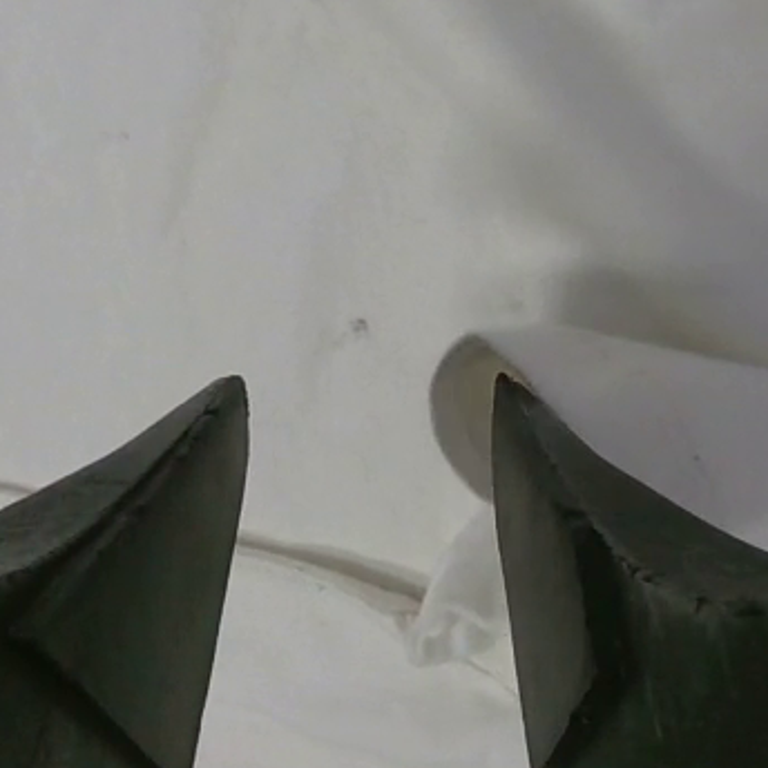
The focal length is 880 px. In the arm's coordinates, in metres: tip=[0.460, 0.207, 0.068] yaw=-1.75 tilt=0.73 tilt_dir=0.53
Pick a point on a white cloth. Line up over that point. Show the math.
White cloth: at (103, 85)
Going straight down, the gripper lands at: (495, 308)
Gap right in the image ≈ -0.110 m
Gap up in the image ≈ 0.042 m
Image right, in the arm's axes = (cos(yaw), sin(yaw)) = (cos(-1.75), sin(-1.75)) = (-0.178, -0.984)
Image up, in the arm's axes = (-sin(yaw), cos(yaw)) = (0.984, -0.178)
Move = gap right × image right + gap up × image up = -0.110 × (-0.178, -0.984) + 0.042 × (0.984, -0.178) = (0.061, 0.101) m
Target = tip + move = (0.460, 0.207) + (0.061, 0.101) = (0.521, 0.308) m
Length of the move = √(0.061² + 0.101²) = 0.118 m
Lined up to begin with (within 0.02 m)? 0.118 ≥ 0.02, so no
